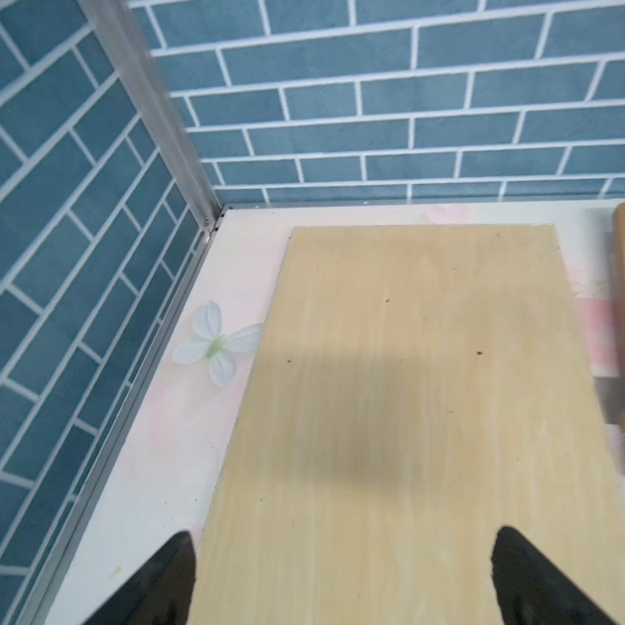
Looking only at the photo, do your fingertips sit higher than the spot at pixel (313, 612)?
yes
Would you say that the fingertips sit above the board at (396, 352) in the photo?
no
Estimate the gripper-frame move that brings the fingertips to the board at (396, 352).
50 mm to the right / 78 mm down / 229 mm forward
